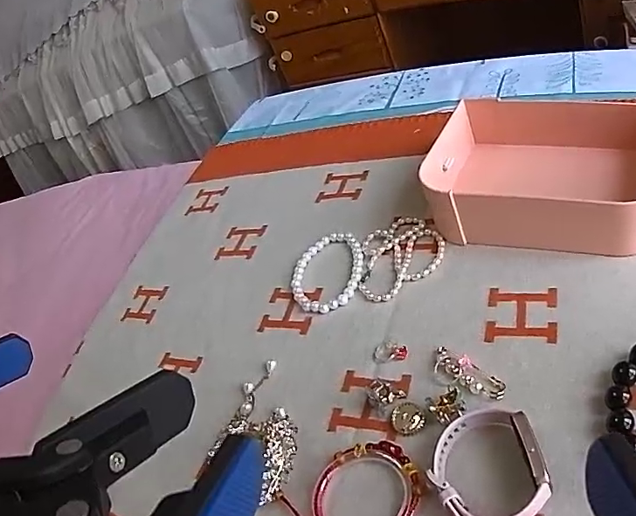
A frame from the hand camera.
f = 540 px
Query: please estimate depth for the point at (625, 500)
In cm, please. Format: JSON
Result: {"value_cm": 8.0}
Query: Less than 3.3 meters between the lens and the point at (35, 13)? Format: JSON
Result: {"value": true}
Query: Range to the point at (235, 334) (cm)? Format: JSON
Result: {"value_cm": 41.2}
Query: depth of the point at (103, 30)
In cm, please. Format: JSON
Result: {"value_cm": 153.9}
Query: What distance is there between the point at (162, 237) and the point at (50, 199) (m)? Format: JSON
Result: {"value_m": 0.874}
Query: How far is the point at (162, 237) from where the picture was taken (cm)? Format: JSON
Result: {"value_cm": 57.7}
